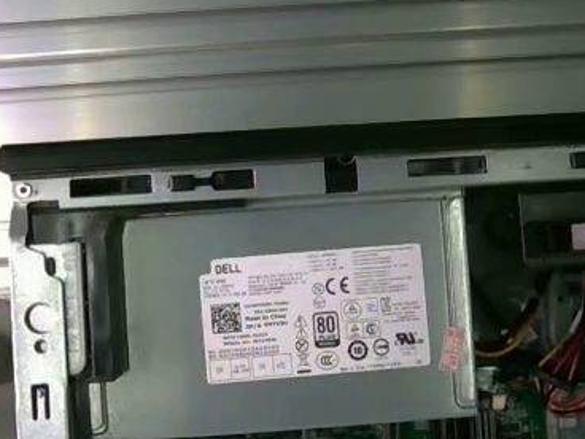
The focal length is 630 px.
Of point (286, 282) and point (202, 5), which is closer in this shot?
point (286, 282)

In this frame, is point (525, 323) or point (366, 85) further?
point (366, 85)

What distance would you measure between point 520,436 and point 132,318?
10.04 inches

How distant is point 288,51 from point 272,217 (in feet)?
0.647

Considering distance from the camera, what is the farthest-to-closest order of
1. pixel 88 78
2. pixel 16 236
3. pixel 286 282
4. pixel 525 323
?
1. pixel 88 78
2. pixel 525 323
3. pixel 286 282
4. pixel 16 236

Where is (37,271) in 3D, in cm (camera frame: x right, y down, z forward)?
(-8.2, 1.7, 19.5)

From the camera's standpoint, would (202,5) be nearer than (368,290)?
No

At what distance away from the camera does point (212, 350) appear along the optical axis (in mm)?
213

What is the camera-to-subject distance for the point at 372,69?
39.1 centimetres

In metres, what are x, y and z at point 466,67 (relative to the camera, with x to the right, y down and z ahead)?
(0.105, -0.092, 0.397)

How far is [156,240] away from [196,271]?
0.056 feet

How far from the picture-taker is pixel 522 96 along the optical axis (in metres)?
0.398

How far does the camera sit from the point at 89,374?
198 mm

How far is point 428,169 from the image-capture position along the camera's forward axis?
0.711 ft

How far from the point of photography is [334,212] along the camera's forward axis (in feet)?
0.720

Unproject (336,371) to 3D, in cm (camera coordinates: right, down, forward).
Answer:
(1.5, 5.3, 21.6)

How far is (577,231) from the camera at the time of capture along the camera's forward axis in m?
0.232

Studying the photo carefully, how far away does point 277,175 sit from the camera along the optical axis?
21.0cm

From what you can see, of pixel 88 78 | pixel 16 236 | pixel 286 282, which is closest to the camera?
pixel 16 236

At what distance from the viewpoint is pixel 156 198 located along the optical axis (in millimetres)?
205

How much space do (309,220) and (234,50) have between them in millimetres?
199

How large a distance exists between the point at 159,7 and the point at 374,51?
133 millimetres
